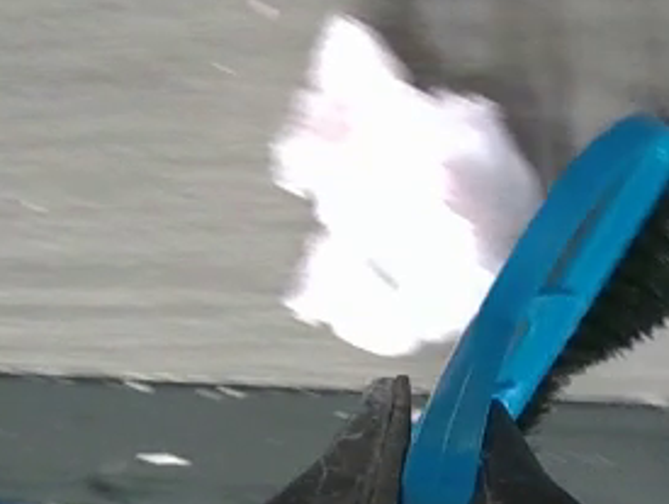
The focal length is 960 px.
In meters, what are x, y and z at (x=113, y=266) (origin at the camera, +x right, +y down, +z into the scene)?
(-0.060, 0.004, 0.271)

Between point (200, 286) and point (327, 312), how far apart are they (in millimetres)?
37

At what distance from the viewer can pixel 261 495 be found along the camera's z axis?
30.2 cm

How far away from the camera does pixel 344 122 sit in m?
0.220

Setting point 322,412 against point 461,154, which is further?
point 322,412

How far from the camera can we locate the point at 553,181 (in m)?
0.214

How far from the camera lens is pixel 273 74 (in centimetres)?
22.3

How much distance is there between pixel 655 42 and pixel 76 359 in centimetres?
19.2

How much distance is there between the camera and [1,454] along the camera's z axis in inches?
13.05

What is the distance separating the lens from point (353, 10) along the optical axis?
0.685 feet

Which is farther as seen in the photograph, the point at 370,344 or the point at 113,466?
the point at 113,466

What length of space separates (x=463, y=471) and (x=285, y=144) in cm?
13.4

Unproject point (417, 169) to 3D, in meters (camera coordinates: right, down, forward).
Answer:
(0.019, -0.019, 0.219)

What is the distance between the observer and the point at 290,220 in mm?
243

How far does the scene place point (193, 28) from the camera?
8.82 inches

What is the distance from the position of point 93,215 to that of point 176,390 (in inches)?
2.34

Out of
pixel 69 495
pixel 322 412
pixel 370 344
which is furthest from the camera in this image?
pixel 69 495

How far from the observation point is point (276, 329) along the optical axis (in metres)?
0.264

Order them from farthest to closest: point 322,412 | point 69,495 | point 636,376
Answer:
point 69,495 > point 322,412 > point 636,376

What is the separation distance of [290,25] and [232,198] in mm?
50

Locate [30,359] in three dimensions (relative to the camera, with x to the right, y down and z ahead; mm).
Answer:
(-92, 33, 302)

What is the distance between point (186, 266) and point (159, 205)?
0.019m

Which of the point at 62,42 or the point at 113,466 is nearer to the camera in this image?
the point at 62,42
